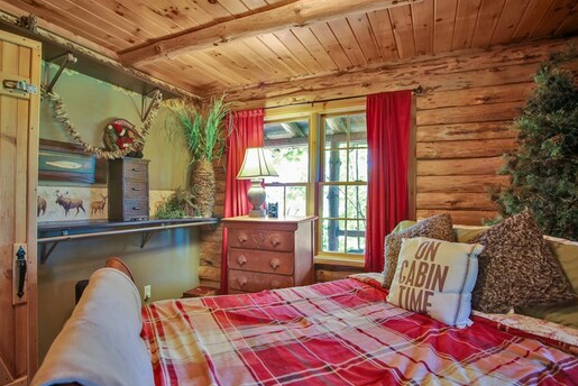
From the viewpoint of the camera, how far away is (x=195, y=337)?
1173 mm

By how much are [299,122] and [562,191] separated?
2.22 metres

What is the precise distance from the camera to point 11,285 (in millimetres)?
1550

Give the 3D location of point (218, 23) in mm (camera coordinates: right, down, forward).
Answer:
(-486, -1168, 2119)

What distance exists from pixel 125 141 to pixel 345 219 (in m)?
2.05

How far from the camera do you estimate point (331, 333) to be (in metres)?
1.24

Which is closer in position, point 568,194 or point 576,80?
point 568,194

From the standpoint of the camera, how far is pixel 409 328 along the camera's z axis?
1.30m

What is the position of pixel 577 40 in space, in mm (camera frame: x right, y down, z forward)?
(2008, -1061, 2175)

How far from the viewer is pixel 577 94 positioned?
6.08 feet

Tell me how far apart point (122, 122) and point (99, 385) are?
2509 mm

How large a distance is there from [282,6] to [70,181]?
1.95 m

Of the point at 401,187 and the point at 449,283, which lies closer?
the point at 449,283

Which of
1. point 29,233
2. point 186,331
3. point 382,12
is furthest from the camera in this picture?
point 382,12

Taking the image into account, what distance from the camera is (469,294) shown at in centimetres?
140

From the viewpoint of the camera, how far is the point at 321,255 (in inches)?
119

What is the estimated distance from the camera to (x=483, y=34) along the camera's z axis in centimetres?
224

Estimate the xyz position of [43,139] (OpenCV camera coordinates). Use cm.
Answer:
(-170, -37, 214)

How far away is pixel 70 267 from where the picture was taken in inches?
90.1

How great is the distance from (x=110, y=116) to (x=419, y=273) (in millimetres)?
2606

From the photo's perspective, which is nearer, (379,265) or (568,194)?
(568,194)

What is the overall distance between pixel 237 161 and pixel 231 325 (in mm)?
2164

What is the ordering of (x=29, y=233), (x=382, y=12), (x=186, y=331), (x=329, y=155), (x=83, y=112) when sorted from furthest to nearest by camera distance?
(x=329, y=155)
(x=83, y=112)
(x=382, y=12)
(x=29, y=233)
(x=186, y=331)
